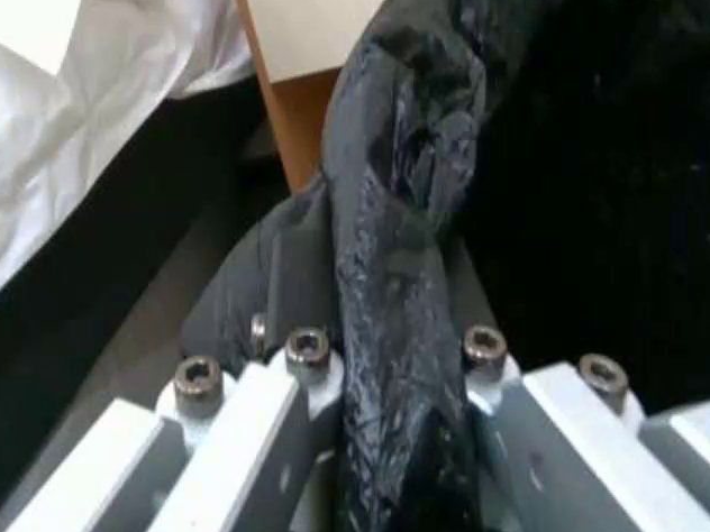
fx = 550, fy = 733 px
Q1. Compute the depth of the surface at (415, 78) in camera coordinates. (Unit: millimetres) Digits only.
A1. 128

Q2. Which is further off, the surface at (393, 349) or the surface at (561, 5)?
A2. surface at (561, 5)

Q3. Would you say the surface at (461, 193) sits under 300 mm away from the camera?
A3. yes

Q4. What distance separates the surface at (74, 346) from the camera, in millimetres? Digits only.
A4. 483

